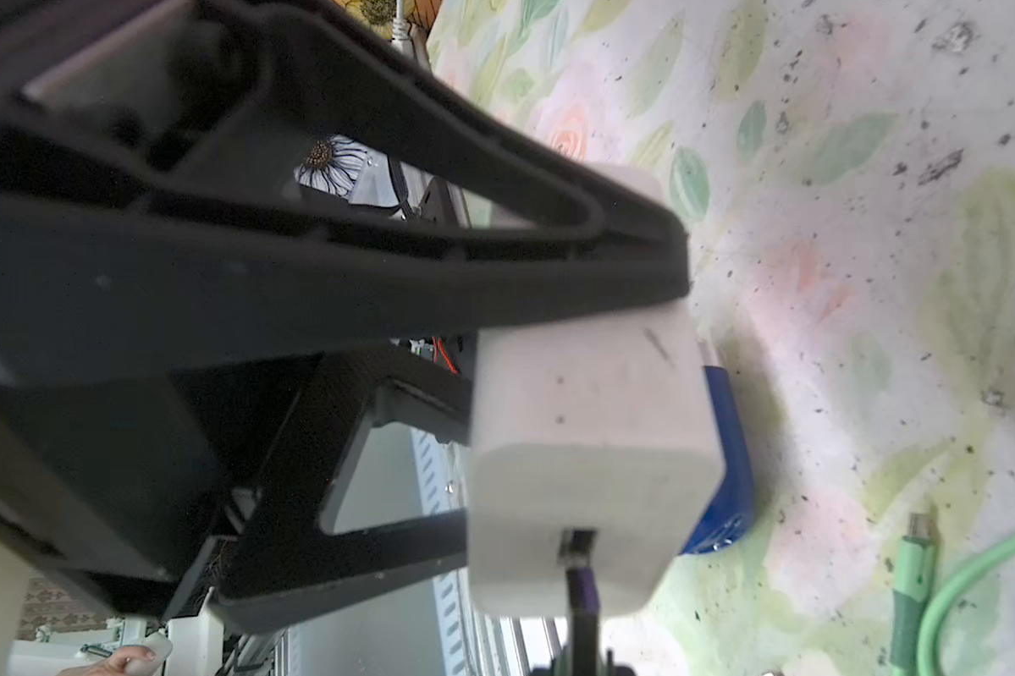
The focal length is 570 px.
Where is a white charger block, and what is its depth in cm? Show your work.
Location: (594, 447)
Opposite edges: (468, 461), (722, 456)
Apparent span = √((722 − 468)² + (461 − 456)²) = 254 px
Physical span ≈ 3.1 cm
Depth = focal length × physical span / apparent span = 570 × 3.1 / 254 = 7.0 cm
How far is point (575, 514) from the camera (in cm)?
7.7
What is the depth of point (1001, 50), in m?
0.156
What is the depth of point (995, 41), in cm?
15.8
